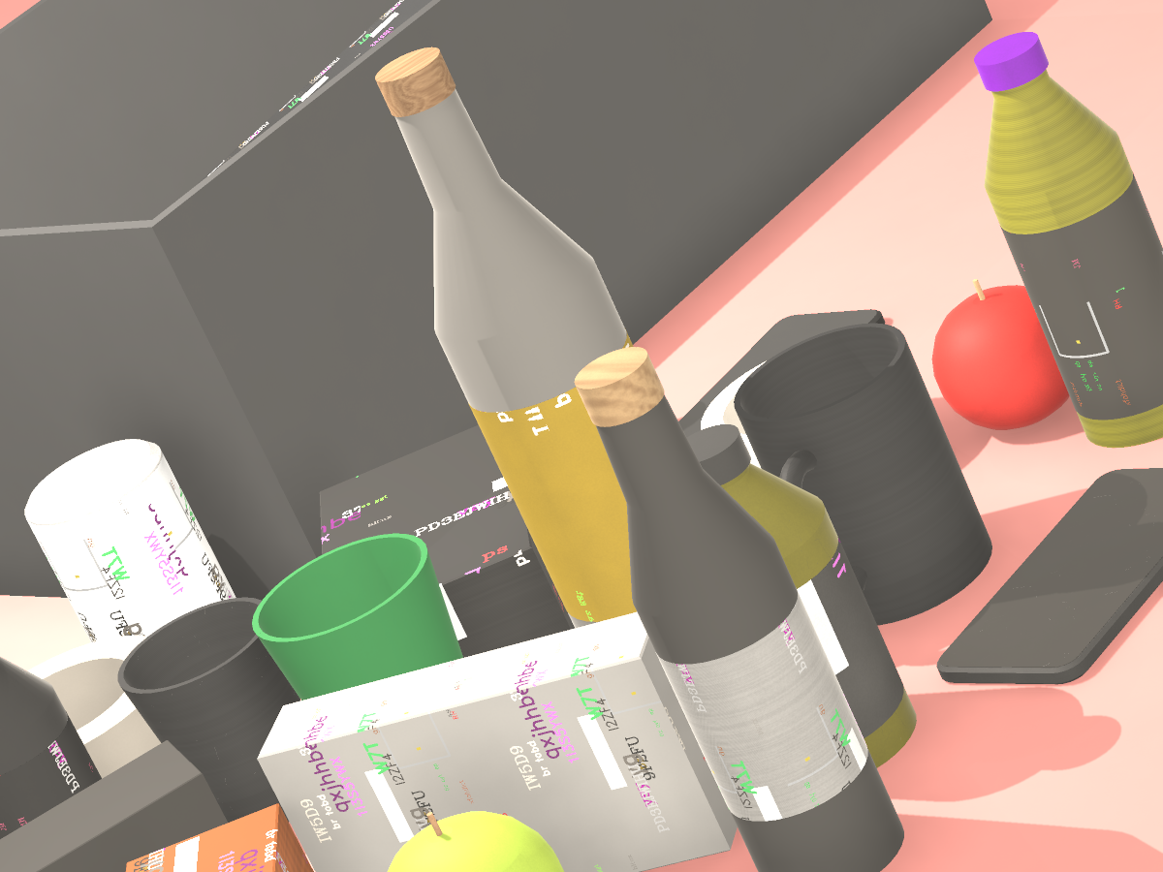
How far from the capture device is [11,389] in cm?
217.4

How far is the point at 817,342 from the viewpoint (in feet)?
6.16

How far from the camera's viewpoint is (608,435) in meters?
1.61

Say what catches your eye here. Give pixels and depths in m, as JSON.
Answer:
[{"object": "phone", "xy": [1069, 589], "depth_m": 1.792}]

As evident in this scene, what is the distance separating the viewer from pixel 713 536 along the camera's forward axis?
5.295 ft

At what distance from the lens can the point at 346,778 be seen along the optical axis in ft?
5.75

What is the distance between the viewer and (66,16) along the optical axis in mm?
2475

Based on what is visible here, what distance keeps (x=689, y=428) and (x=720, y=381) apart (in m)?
0.05

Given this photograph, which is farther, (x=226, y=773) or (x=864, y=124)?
(x=864, y=124)

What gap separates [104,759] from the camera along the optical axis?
196.6cm

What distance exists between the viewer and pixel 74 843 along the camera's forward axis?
1.80 m

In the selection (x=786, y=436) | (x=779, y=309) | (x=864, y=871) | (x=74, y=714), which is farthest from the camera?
(x=779, y=309)

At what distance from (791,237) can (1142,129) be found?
199mm

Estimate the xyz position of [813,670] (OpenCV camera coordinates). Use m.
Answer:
(0.090, 0.091, 1.641)

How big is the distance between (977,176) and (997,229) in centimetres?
8.0

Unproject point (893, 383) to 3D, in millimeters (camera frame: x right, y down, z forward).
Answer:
(133, -23, 1816)

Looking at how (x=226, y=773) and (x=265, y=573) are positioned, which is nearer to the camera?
(x=226, y=773)

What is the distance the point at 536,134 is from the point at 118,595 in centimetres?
33.5
